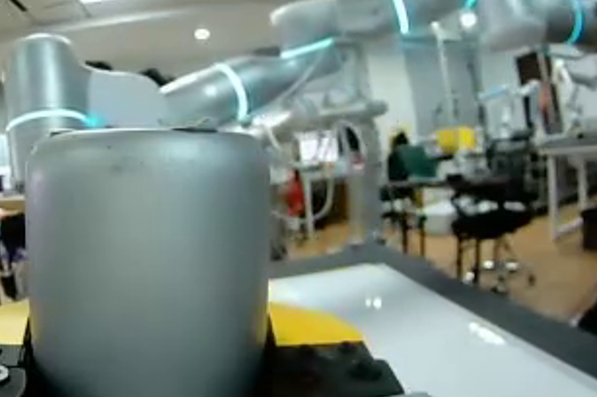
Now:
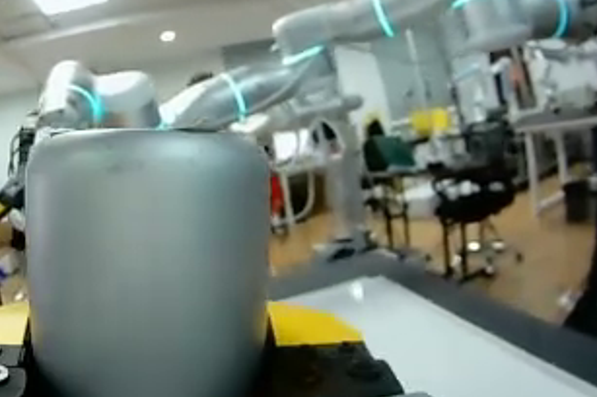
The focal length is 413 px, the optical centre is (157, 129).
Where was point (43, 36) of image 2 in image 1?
[79, 24]
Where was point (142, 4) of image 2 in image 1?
out of view
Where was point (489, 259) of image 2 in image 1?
[501, 278]
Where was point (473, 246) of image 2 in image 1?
[487, 264]
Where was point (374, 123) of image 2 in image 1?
[400, 135]
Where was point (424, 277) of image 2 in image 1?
[424, 268]
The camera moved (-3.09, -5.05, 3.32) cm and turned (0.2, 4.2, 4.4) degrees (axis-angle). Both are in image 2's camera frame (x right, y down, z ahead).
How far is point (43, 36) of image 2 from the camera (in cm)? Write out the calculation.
Match in image 1: (79, 24)
Lens distortion: small
With the camera's turn undone = (79, 24) rotated by (-0.2, -4.2, -4.4) degrees = (39, 31)
Shift in y = 31 − 36 = -5 px, too small to triangulate
Estimated depth ≈ 400.7 cm
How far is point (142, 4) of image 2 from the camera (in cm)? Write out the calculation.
Match in image 1: out of view, so can't triangulate
Estimated depth ≈ 392.5 cm
